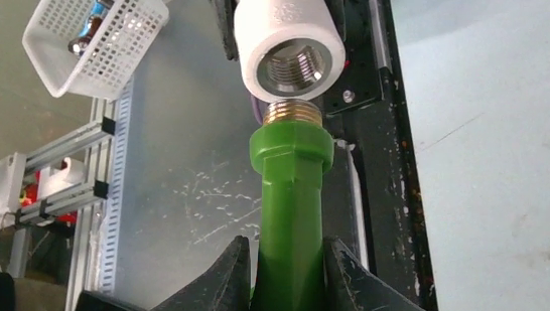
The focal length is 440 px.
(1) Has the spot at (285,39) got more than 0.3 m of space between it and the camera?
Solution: Nope
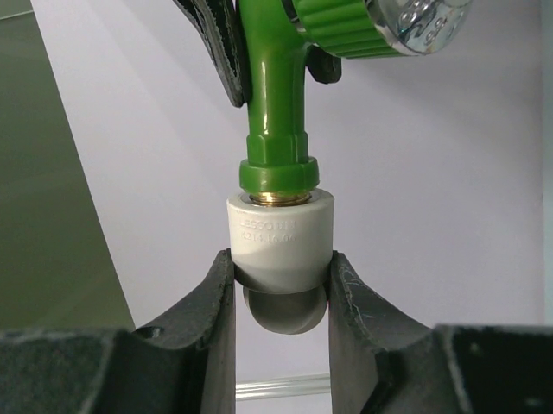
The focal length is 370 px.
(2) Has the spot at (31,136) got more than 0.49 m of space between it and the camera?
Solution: Yep
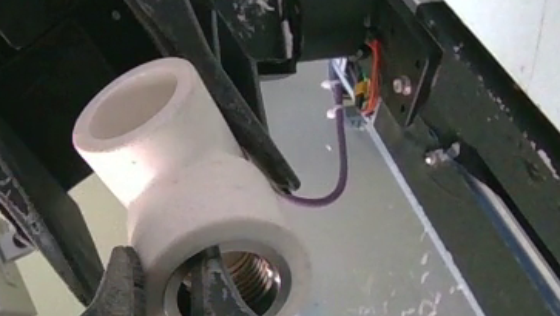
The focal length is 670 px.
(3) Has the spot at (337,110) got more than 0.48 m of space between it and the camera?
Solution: Yep
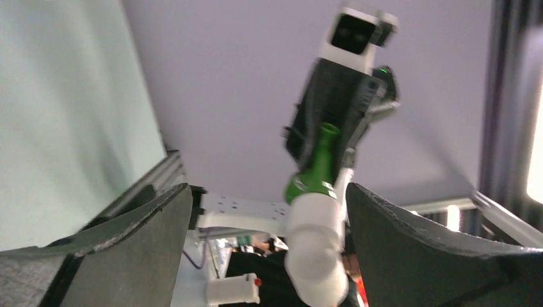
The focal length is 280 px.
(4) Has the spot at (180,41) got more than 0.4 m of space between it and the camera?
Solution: Yep
